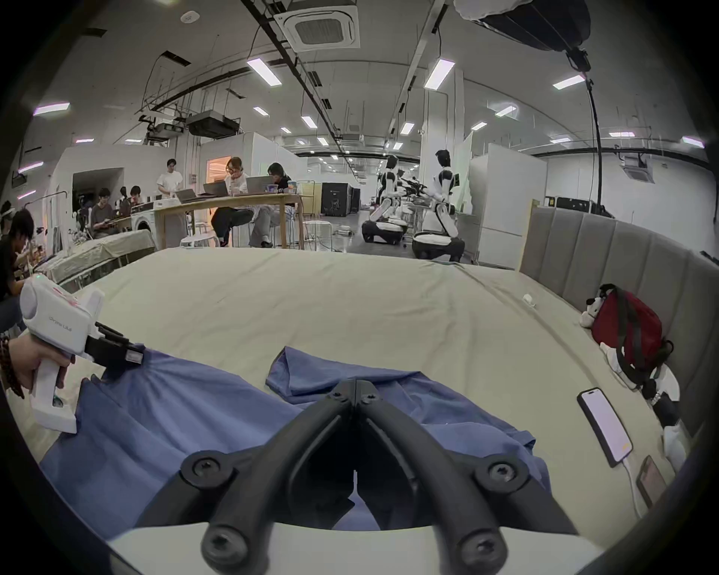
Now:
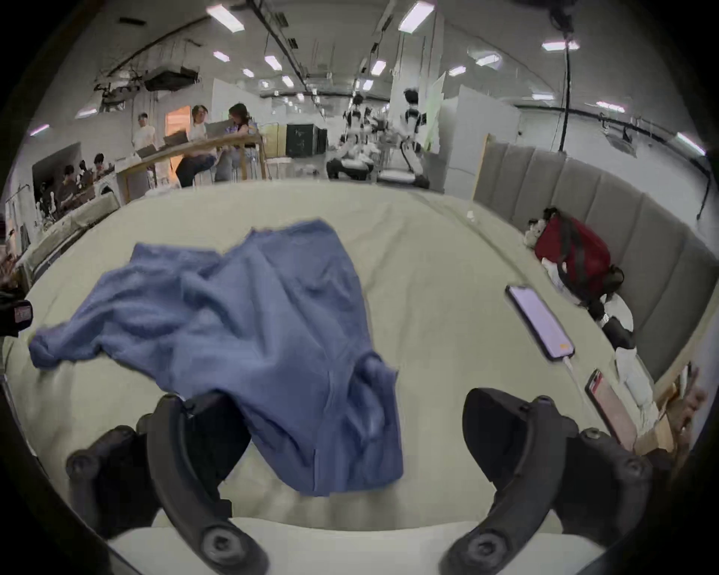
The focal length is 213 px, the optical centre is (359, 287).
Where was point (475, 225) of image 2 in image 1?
[537, 311]
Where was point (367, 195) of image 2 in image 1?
[422, 279]
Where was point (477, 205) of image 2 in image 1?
[528, 280]
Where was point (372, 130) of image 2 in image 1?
[405, 192]
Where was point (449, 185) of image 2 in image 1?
[483, 247]
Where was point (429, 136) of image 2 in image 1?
[461, 196]
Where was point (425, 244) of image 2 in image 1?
[500, 352]
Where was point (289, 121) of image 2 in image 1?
[324, 180]
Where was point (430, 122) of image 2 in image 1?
[462, 182]
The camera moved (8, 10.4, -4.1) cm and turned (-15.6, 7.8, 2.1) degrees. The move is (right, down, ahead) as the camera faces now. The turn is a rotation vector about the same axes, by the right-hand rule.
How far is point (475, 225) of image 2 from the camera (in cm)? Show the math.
Same point in image 1: (537, 311)
Lens distortion: too large to triangulate
Estimated depth ≈ 58.4 cm
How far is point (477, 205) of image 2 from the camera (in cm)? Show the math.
Same point in image 1: (528, 280)
Lens distortion: too large to triangulate
Estimated depth ≈ 87.5 cm
